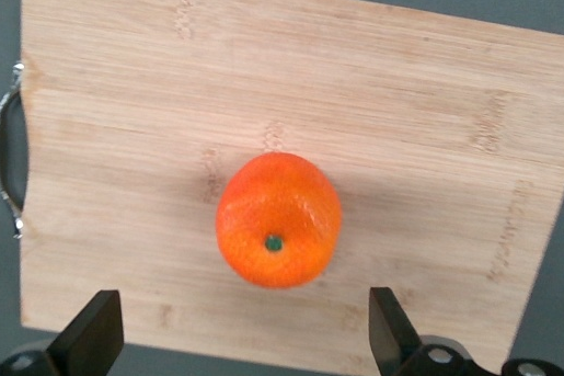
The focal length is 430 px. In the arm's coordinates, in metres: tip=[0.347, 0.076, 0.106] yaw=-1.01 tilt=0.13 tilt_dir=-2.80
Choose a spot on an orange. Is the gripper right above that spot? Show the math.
Orange: pixel (278, 211)
Going straight down, the gripper lands at: (255, 263)
Offset right in the picture ≈ 0.012 m
Offset up in the picture ≈ 0.027 m
Picture right, in the arm's axes = (cos(yaw), sin(yaw)) = (cos(-1.01), sin(-1.01)) = (0.532, -0.847)
Picture up, in the arm's axes = (-sin(yaw), cos(yaw)) = (0.847, 0.532)
Move = offset right · picture right + offset up · picture up = 0.012 · (0.532, -0.847) + 0.027 · (0.847, 0.532) = (0.029, 0.004) m
Target = tip + move = (0.347, 0.076) + (0.029, 0.004) = (0.376, 0.080) m
Length of the move = √(0.029² + 0.004²) = 0.029 m
Lined up (within 0.02 m)? 0.029 ≥ 0.02, so no
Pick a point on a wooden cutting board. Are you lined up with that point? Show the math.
Wooden cutting board: pixel (444, 123)
Going straight down, the gripper lands at: (255, 263)
Offset right in the picture ≈ 0.107 m
Offset up in the picture ≈ 0.060 m
Picture right, in the arm's axes = (cos(yaw), sin(yaw)) = (cos(-1.01), sin(-1.01)) = (0.532, -0.847)
Picture up, in the arm's axes = (-sin(yaw), cos(yaw)) = (0.847, 0.532)
Move = offset right · picture right + offset up · picture up = 0.107 · (0.532, -0.847) + 0.060 · (0.847, 0.532) = (0.108, -0.059) m
Target = tip + move = (0.347, 0.076) + (0.108, -0.059) = (0.455, 0.017) m
Length of the move = √(0.108² + (-0.059)²) = 0.123 m
Lined up (within 0.02 m)? 0.123 ≥ 0.02, so no
